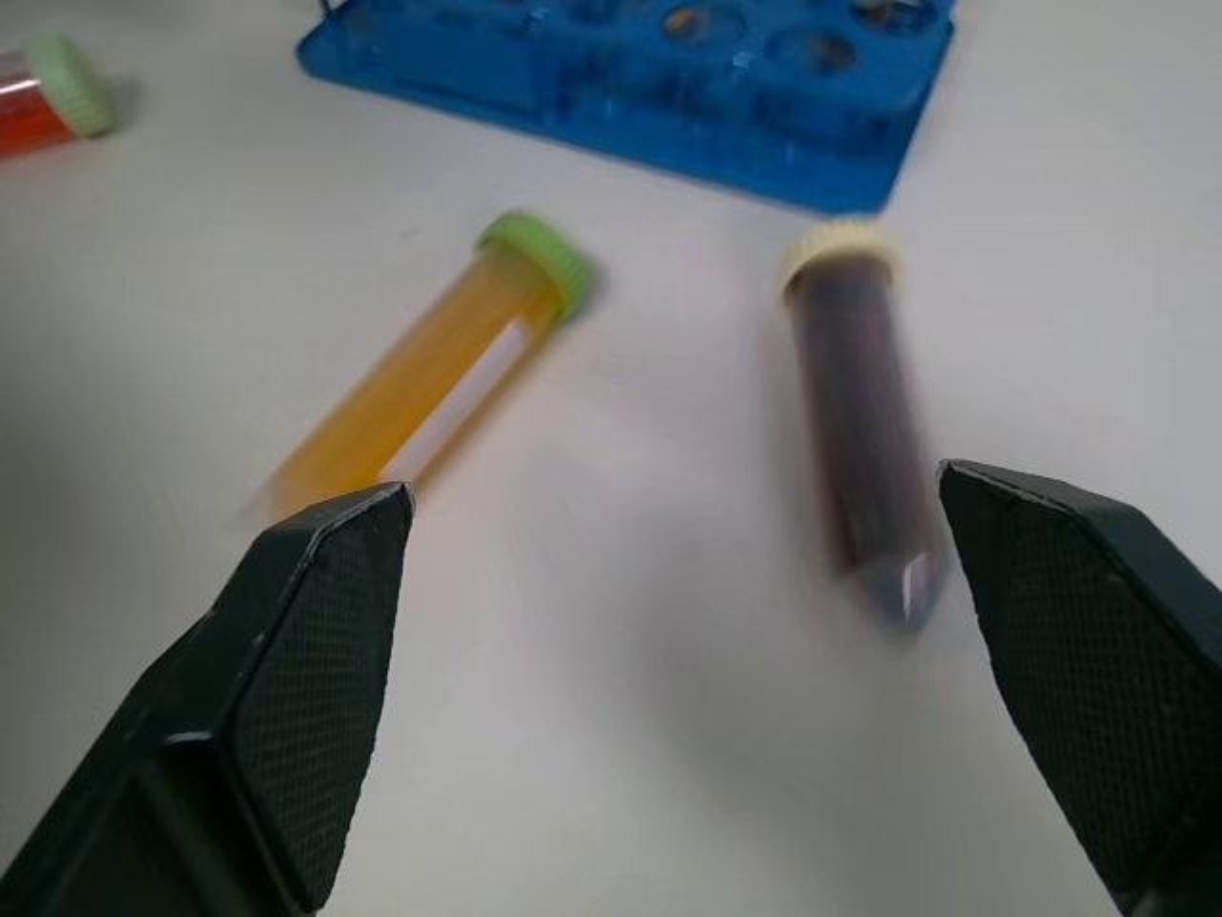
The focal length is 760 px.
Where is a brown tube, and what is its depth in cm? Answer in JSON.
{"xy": [858, 421], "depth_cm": 18.9}
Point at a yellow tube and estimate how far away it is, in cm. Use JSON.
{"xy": [432, 371], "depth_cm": 20.5}
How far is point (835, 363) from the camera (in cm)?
19.9
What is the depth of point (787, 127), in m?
0.249
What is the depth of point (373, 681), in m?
0.084
